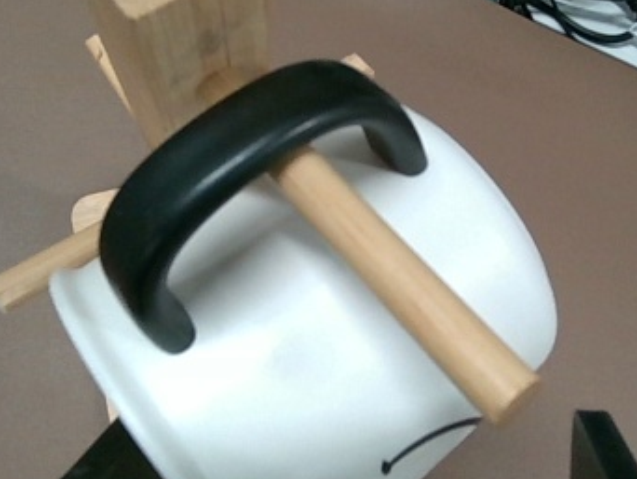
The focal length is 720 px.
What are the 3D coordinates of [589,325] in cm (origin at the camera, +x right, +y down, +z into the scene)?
(17.2, 5.5, 44.6)

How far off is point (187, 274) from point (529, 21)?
16.83 inches

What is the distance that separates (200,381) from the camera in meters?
0.141

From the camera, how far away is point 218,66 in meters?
0.134

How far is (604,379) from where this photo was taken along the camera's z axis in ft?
1.439

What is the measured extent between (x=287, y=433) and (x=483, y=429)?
0.312m

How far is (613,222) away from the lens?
18.29 inches

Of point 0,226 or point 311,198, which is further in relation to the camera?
point 0,226

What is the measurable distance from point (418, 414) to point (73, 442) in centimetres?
31.3

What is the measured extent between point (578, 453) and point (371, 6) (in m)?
0.406

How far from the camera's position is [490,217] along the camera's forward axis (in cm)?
15.2

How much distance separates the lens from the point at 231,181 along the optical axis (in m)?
0.119

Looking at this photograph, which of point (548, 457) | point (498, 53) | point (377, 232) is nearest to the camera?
point (377, 232)

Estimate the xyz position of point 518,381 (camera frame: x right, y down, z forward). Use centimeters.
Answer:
(2.7, 1.9, 9.7)

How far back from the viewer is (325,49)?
48.2 cm

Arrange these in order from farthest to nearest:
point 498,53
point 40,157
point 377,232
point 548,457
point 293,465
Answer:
point 498,53, point 40,157, point 548,457, point 293,465, point 377,232

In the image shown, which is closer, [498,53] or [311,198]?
[311,198]

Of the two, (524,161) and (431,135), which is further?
(524,161)

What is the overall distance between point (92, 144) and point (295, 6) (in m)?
0.160

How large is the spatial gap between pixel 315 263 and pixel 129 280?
37 mm

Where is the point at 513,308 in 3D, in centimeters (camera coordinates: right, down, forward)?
(4.2, 1.5, 15.2)

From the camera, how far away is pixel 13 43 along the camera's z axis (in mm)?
471

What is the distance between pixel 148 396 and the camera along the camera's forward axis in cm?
14.1
